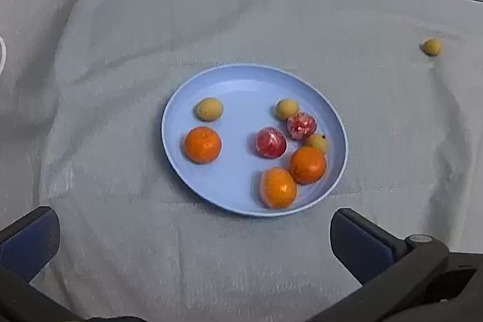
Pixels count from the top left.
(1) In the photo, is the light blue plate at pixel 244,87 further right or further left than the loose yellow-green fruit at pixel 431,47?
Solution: left
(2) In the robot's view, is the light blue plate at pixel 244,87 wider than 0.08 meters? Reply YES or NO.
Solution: YES
